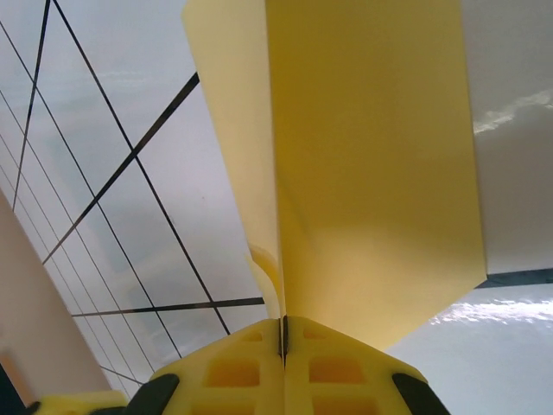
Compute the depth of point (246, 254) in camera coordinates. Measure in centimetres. about 16.1 centimeters
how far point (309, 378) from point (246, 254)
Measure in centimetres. about 9.9 centimeters
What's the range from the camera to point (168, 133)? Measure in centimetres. about 16.5 centimeters
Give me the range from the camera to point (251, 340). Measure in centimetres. about 7.7 centimeters
